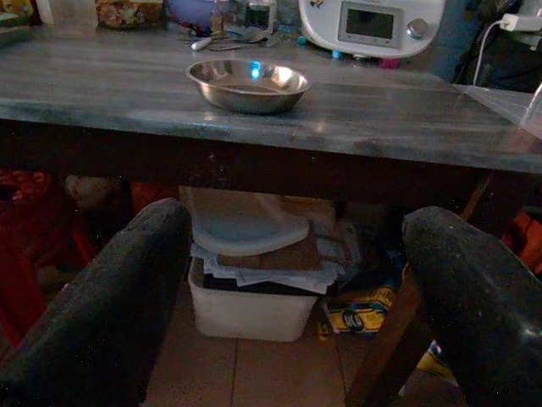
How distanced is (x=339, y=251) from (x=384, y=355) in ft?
0.934

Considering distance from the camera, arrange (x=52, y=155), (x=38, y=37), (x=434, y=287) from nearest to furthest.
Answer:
1. (x=434, y=287)
2. (x=52, y=155)
3. (x=38, y=37)

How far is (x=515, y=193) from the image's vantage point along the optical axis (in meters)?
0.388

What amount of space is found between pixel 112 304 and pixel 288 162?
0.328 m

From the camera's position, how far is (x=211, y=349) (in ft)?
2.842

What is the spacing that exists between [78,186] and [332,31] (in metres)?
0.726

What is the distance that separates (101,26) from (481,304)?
2.664 ft

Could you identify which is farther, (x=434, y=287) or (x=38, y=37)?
(x=38, y=37)

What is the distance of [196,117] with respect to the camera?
340 mm

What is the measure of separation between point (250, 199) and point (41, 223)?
479mm

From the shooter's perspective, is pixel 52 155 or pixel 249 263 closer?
pixel 52 155

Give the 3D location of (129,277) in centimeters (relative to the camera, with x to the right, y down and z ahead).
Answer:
(-2.7, 1.5, 6.5)

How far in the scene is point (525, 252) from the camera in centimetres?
81.6

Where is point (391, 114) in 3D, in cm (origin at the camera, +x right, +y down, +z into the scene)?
(14.5, -9.9, 41.0)

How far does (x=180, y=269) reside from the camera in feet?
0.300

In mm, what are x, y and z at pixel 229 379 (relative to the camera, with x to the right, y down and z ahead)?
(-99, 433, 815)

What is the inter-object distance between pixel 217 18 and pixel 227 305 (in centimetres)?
63.8

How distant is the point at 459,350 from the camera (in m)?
0.073

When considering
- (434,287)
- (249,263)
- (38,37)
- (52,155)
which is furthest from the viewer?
(249,263)

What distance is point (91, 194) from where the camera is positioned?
918mm

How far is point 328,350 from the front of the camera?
895mm

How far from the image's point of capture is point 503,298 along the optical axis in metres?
0.062

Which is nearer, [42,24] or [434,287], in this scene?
[434,287]
